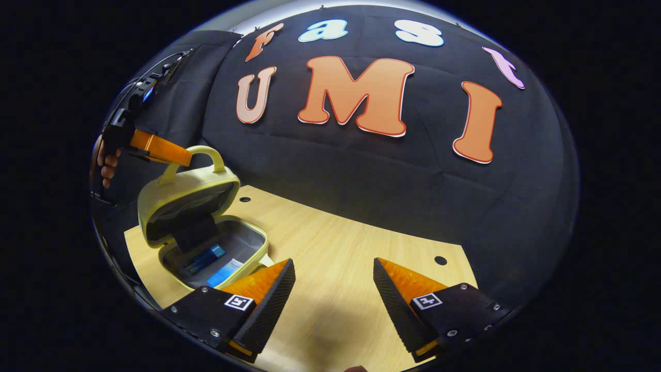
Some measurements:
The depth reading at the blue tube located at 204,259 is 29 centimetres.
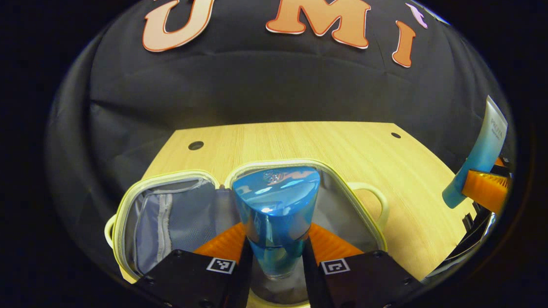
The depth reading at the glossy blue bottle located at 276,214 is 7 centimetres.
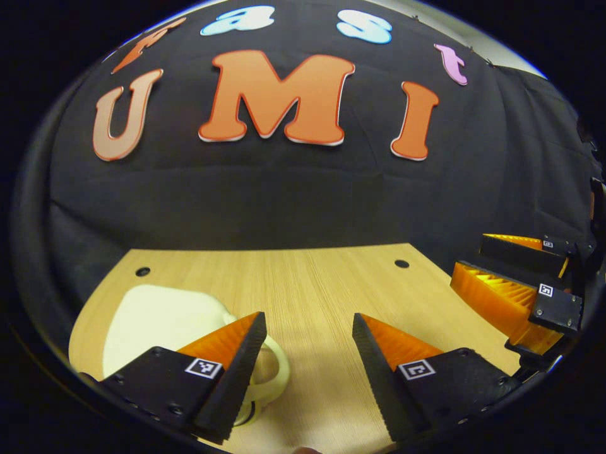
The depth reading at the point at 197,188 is 51 centimetres.
